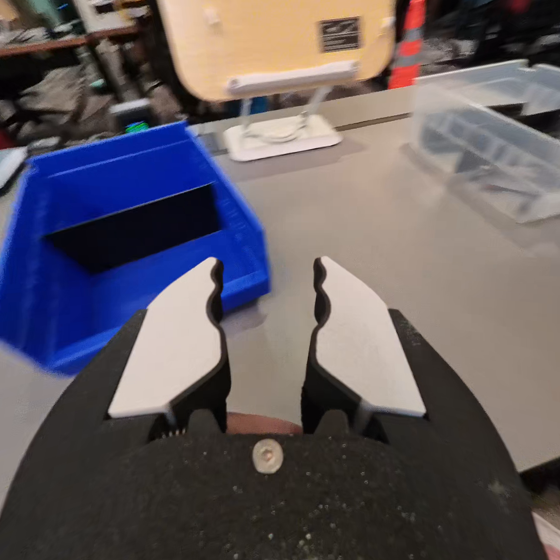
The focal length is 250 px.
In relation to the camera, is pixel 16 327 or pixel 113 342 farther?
pixel 16 327

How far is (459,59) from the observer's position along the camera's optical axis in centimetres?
290.5

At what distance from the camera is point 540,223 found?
1.173 ft

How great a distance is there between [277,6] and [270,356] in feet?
1.602

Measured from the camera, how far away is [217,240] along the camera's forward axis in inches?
14.13

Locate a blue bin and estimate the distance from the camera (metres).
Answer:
(125, 238), 0.308 metres

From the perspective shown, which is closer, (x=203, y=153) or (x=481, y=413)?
(x=481, y=413)

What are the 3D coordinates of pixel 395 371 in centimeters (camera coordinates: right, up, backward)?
(3.1, -2.5, -7.1)

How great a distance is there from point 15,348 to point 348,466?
9.58 inches

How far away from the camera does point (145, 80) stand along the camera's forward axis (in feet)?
10.064

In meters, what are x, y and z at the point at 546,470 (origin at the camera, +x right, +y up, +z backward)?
(0.201, -0.144, -0.201)

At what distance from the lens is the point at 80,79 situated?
10.619ft

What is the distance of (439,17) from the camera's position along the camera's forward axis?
4.094 meters

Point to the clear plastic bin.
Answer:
(493, 159)

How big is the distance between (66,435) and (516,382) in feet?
1.039

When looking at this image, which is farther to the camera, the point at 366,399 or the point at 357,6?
the point at 357,6

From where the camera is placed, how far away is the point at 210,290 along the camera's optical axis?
99 millimetres

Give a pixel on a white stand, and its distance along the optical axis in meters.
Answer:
(283, 141), 0.530 meters

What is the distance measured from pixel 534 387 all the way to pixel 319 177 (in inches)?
15.16

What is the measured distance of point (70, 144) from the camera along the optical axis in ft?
1.906

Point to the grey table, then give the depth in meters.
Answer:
[379, 271], 0.316 meters
